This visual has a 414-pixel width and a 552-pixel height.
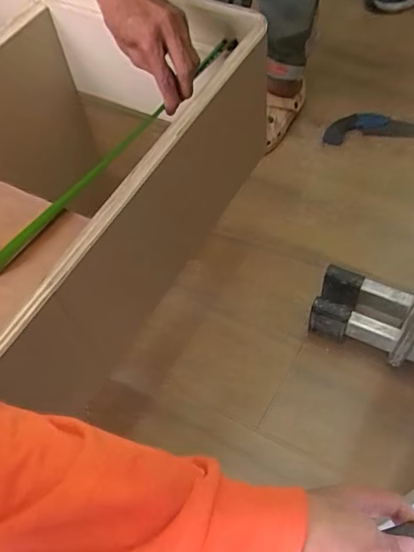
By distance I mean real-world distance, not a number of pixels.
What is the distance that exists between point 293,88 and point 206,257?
0.450 meters

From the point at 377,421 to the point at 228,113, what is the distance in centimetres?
52.8

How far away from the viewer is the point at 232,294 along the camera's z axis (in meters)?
0.965

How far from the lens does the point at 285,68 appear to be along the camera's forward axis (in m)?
1.114

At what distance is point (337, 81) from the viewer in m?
1.249

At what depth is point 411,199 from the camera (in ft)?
3.366

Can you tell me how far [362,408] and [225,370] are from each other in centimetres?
25.2

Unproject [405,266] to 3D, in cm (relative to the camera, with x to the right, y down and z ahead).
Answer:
(38.3, -1.7, 93.2)

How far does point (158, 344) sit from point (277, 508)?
682mm

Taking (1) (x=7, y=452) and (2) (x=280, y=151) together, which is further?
(2) (x=280, y=151)

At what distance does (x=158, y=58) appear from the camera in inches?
24.13

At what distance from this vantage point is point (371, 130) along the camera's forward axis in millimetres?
1156

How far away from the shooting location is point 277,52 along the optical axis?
1.088m

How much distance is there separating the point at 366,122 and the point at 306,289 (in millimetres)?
469

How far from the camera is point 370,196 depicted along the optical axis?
1.048m

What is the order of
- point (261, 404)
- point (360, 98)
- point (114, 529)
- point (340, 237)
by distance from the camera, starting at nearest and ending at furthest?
point (114, 529) < point (261, 404) < point (340, 237) < point (360, 98)

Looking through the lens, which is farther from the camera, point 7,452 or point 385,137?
point 385,137

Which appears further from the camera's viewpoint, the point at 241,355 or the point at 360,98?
the point at 360,98

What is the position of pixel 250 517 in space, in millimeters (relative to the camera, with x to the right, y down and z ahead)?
(22, 125, 239)

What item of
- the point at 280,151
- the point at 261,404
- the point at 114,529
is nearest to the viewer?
the point at 114,529

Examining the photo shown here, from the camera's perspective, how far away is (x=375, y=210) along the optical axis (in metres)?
1.032

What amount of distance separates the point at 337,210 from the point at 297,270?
0.175m

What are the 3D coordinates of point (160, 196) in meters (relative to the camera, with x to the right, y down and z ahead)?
(-0.055, -0.093, 0.606)
